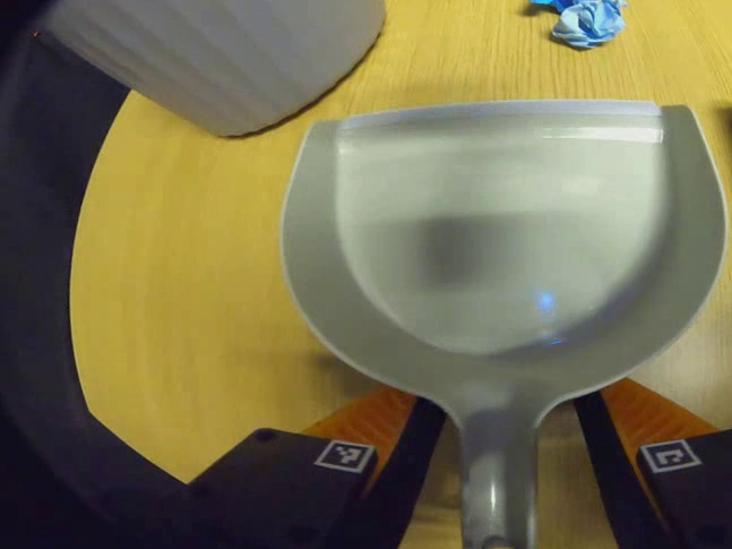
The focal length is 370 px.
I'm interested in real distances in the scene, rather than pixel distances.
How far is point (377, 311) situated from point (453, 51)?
0.196 m

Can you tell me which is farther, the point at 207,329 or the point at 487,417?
the point at 207,329

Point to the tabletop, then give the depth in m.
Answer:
[213, 306], 0.257 m

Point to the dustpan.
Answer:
(507, 225)

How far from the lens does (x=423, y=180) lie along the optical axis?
16.8 centimetres

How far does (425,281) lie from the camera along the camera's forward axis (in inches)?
6.56

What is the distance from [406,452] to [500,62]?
239 mm

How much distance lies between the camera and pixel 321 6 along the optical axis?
153 millimetres

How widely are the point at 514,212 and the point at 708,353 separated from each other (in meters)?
0.137

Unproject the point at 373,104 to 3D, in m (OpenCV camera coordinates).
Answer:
(-0.003, -0.123, 0.215)

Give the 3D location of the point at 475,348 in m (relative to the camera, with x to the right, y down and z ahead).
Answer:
(0.047, 0.038, 0.152)

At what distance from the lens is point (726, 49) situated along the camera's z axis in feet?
0.359

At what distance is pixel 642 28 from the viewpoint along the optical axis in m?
0.141

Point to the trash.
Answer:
[580,11]

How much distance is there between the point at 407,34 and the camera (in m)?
0.214

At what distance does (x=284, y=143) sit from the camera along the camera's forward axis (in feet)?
0.789

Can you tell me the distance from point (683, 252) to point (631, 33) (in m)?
0.192

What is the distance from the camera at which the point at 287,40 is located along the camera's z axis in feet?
0.527

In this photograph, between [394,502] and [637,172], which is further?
[637,172]

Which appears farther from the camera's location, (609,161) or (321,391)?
(321,391)
